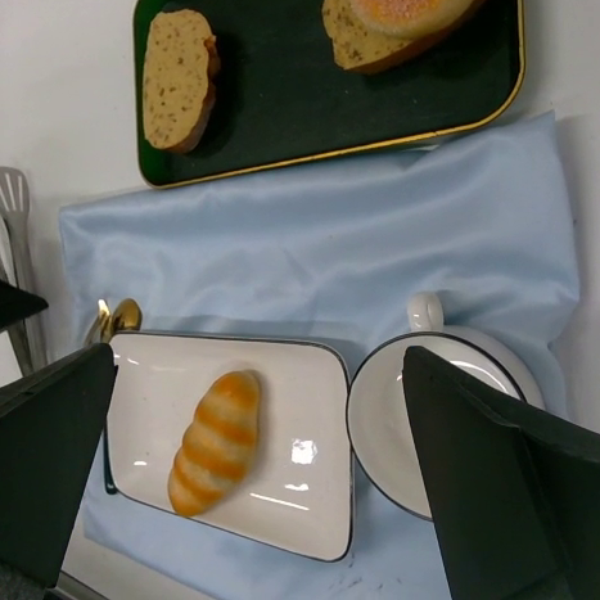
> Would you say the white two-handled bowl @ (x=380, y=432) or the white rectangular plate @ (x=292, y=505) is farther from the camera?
The white rectangular plate
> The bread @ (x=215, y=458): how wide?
Around 2.2 in
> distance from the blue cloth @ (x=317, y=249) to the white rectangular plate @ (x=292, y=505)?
Around 7.4 in
